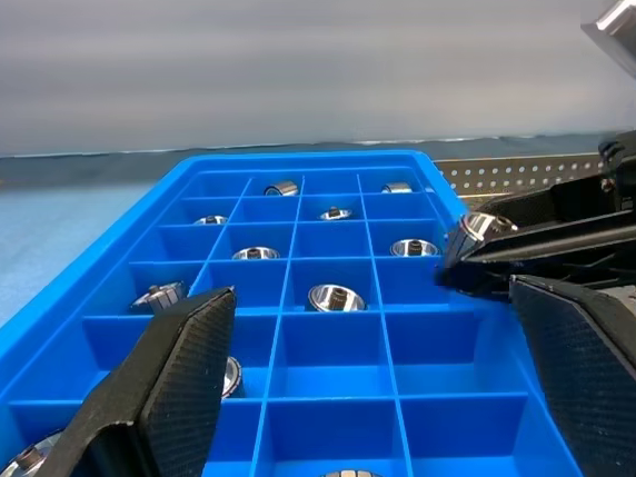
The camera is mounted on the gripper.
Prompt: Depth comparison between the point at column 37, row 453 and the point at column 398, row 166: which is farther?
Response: the point at column 398, row 166

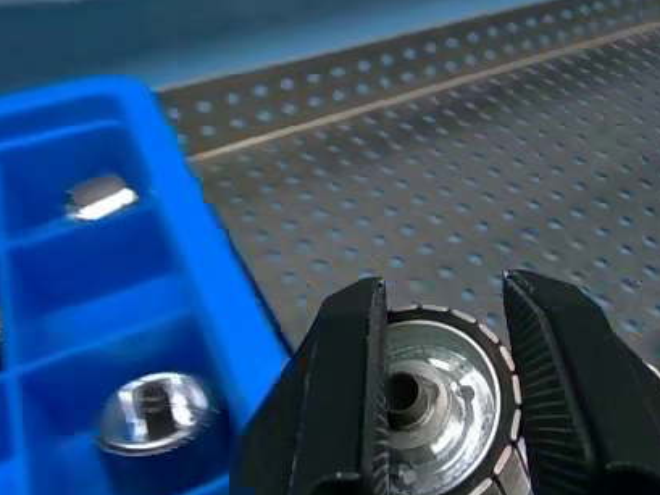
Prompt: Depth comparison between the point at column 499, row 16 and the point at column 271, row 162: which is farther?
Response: the point at column 499, row 16

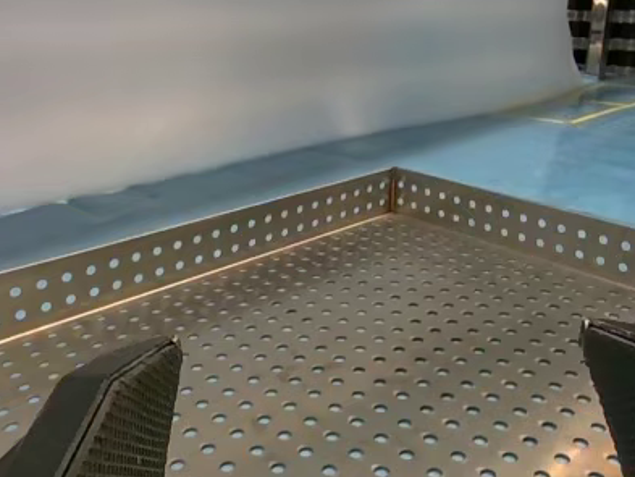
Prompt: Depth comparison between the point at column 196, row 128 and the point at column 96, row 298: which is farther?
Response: the point at column 196, row 128

